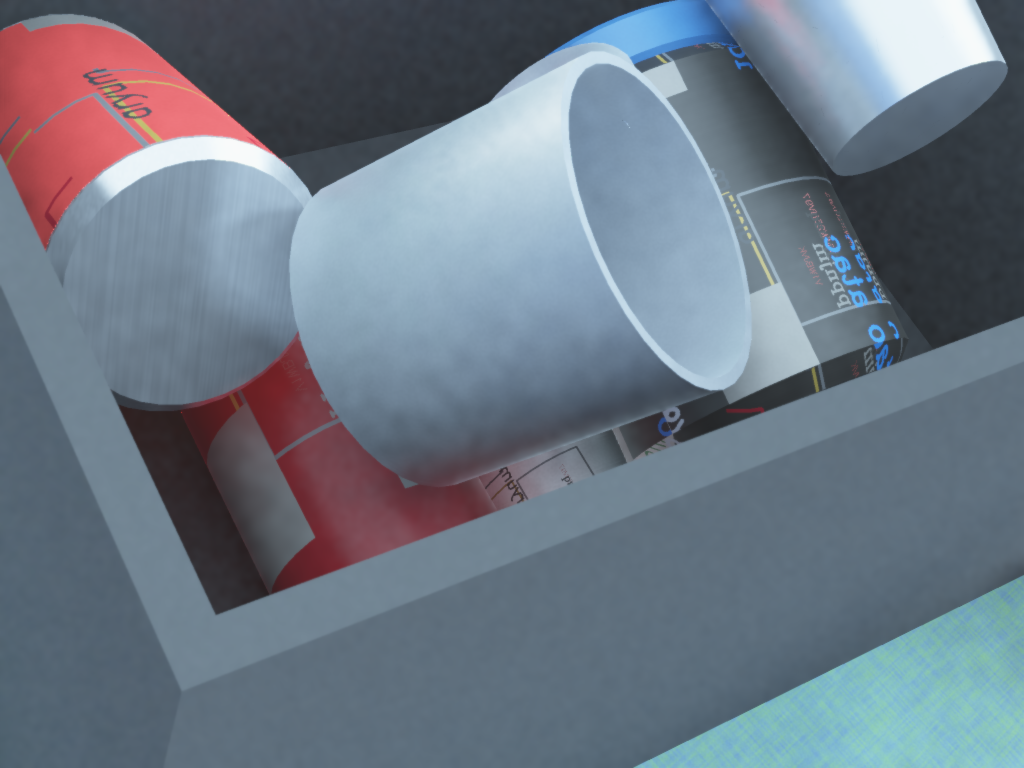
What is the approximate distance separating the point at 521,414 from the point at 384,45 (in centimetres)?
22.3

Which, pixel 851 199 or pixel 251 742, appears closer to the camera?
pixel 251 742

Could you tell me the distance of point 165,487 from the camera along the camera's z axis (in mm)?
455

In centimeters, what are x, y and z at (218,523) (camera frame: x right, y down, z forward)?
(-9.0, 4.3, 45.3)

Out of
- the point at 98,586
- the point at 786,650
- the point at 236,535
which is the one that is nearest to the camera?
the point at 98,586

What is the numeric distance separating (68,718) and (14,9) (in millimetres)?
230

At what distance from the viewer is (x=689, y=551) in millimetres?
267

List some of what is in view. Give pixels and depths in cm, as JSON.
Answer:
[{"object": "mug", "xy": [512, 281], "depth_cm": 32.0}]

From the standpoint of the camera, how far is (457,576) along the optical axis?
0.709 ft

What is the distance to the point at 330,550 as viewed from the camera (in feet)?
1.285

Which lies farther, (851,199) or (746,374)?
(851,199)

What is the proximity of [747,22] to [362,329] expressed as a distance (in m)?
0.140

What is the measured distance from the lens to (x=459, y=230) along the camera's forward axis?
1.070ft

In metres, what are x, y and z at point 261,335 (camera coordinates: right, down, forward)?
(-0.064, -0.012, 0.379)

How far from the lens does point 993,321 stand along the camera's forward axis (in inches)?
21.62

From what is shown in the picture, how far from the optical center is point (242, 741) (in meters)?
0.227

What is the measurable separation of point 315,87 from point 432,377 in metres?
0.214

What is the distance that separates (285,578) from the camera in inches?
15.78
